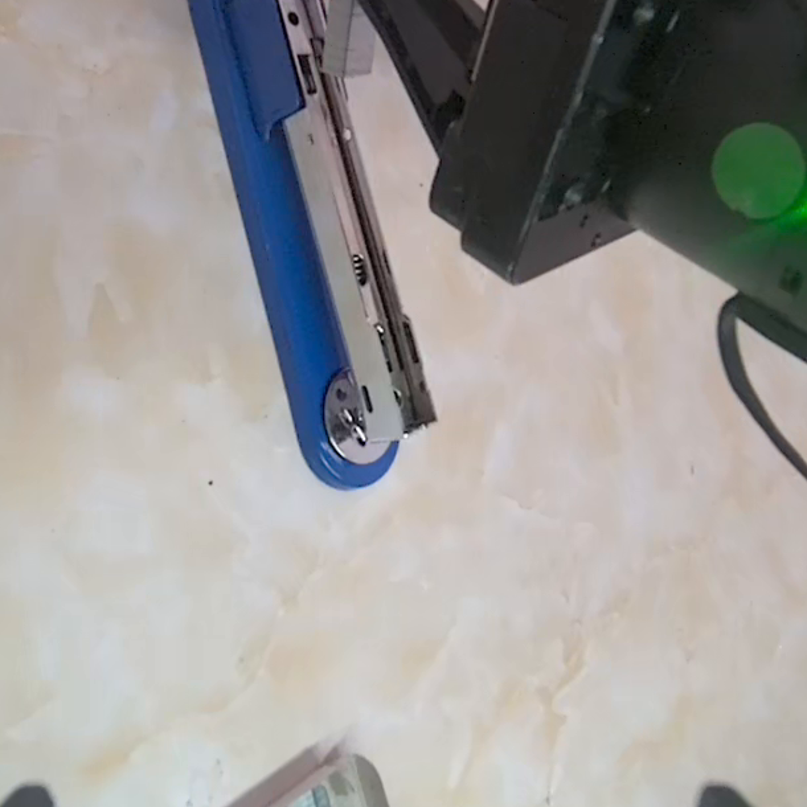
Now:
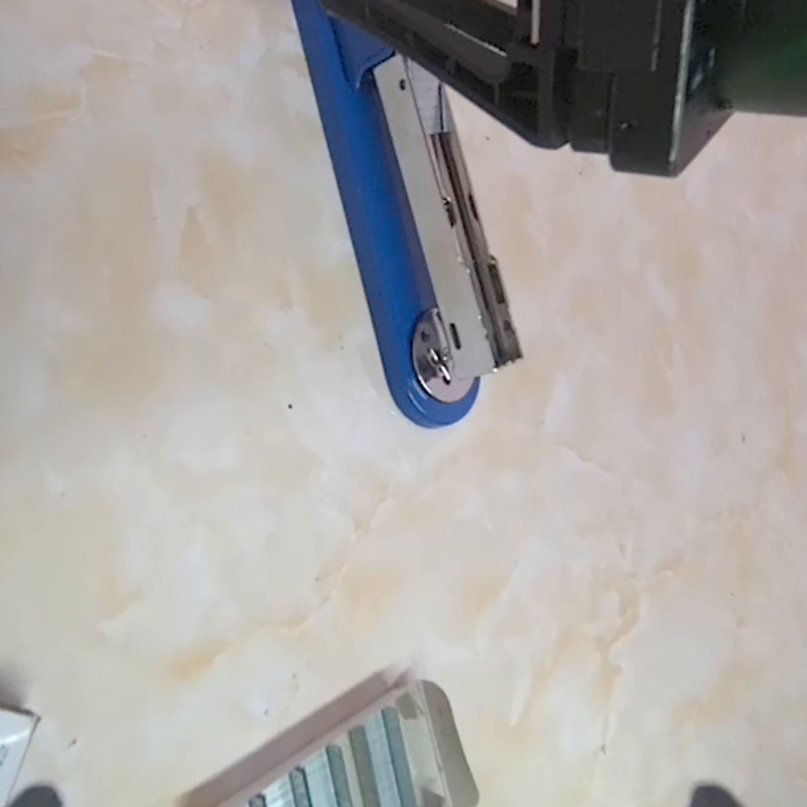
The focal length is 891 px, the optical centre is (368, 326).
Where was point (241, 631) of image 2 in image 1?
[160, 722]
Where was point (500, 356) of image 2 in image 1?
[414, 418]
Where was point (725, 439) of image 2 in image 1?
[674, 472]
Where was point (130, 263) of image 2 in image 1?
[34, 350]
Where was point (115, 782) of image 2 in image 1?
out of view
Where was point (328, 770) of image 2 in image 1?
out of view
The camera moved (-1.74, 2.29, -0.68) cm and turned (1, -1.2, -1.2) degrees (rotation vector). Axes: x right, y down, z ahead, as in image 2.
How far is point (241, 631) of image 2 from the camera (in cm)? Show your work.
Match in image 1: (160, 722)
Lens distortion: small, but non-square pixels can throw off triangulation
Depth ~ 23.7 cm
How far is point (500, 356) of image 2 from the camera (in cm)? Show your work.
Match in image 1: (414, 418)
Lens distortion: small
Corrected for the turn = (414, 418) rotated by (-1, 1.2, 1.2) degrees = (431, 435)
Parallax in y = 435 - 356 = 79 px
Pixels from centre = 435 - 326 = 109 px
Depth = (focal length * move down - pixels from centre * move ahead) / parallax = (891 * 2.29 - 109 * (-0.68)) / 79 = (2040.39 - (-74.12)) / 79 = 2114.51 / 79 = 26.8 cm
